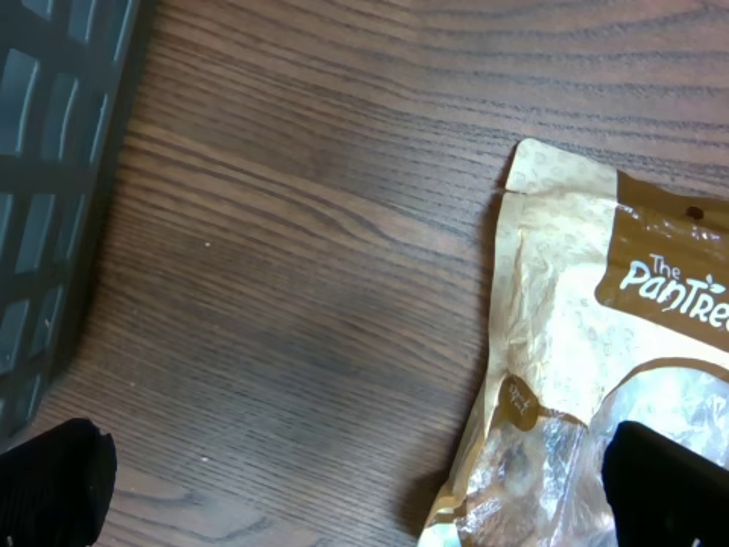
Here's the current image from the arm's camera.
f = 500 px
Robot, how far are your fingertips from the tan PanTree snack bag at (644,336), in cm?
Answer: 16.1 cm.
